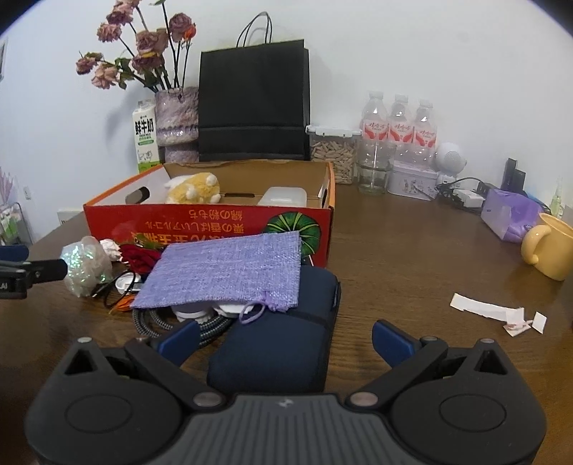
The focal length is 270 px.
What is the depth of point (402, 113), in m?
0.52
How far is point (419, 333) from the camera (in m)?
0.21
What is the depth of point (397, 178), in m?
0.51
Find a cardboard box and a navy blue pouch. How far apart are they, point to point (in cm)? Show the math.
Cardboard box: pixel (132, 212), depth ≈ 27.5 cm
Navy blue pouch: pixel (277, 354), depth ≈ 15.9 cm
Offset across the image ≈ 21.1 cm
Depth offset = 27.5 − 15.9 = 11.6 cm
Total distance = √(offset across the image² + depth offset²) = √(21.1² + 11.6²) = 24.1 cm
